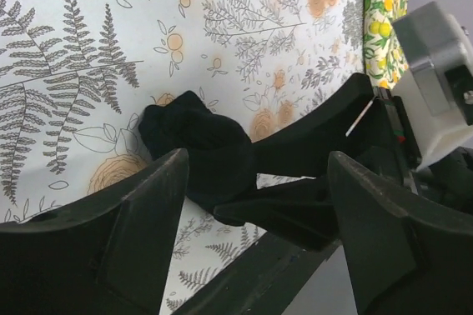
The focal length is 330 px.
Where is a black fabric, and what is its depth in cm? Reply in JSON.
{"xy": [218, 144], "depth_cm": 19.2}
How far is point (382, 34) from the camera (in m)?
0.493
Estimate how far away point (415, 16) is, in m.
0.154
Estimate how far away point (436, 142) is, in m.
0.162
